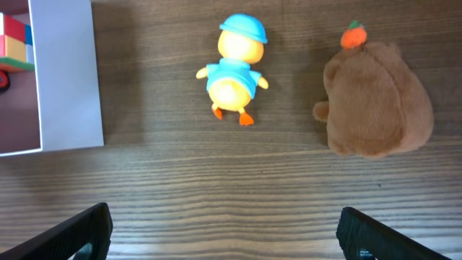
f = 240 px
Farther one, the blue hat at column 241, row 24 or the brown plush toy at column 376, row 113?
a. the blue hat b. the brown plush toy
a.
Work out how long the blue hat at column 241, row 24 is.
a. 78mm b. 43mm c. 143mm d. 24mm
b.
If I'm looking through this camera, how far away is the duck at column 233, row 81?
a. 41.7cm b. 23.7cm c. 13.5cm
b.
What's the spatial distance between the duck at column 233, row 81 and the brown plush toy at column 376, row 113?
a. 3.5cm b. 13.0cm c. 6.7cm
b.
